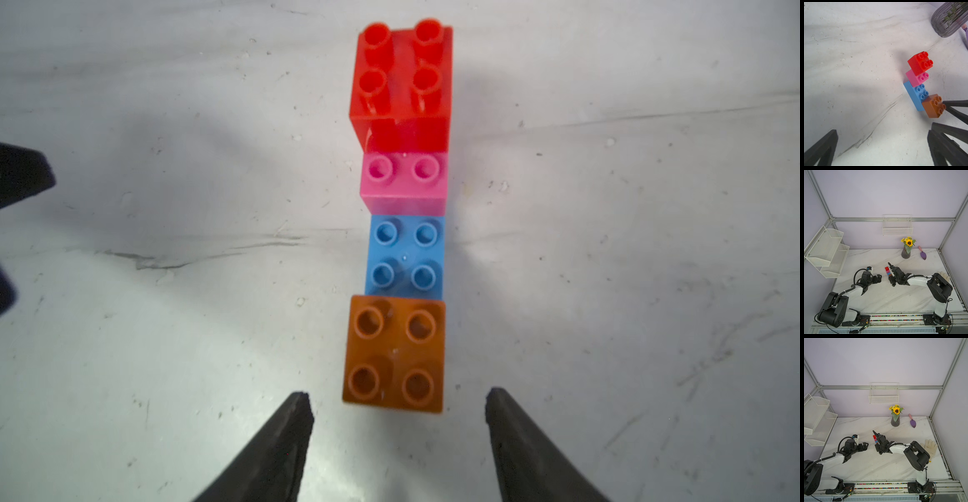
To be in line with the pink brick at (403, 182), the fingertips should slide 0.002 metres to the right.
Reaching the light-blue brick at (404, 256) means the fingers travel 0.003 metres to the right, 0.033 metres up and 0.038 metres forward.
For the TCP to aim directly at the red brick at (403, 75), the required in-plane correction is 0.002 metres to the right and 0.093 metres up.
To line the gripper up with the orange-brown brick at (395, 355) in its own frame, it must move 0.020 metres up.
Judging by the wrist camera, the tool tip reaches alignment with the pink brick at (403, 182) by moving up.
